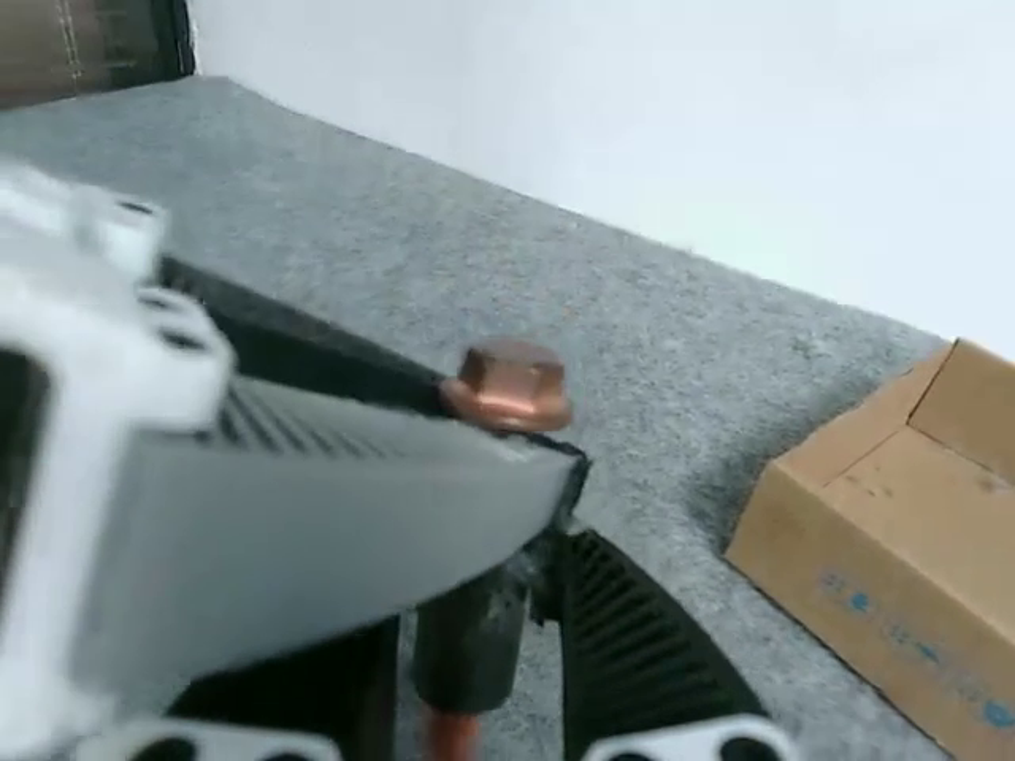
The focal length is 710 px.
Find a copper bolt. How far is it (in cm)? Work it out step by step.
Location: (509, 384)
Edge pixels: (441, 385), (563, 385)
Span in the image = 563 - 441 = 122 px
Real span ≈ 2.0 cm
Depth = focal length · real span / span in the image = 710 · 2.0 / 122 = 11.6 cm
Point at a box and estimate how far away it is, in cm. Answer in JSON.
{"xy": [917, 598], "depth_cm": 20.9}
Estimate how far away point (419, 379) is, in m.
0.12
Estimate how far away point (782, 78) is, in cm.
41.3
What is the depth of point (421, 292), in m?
0.41
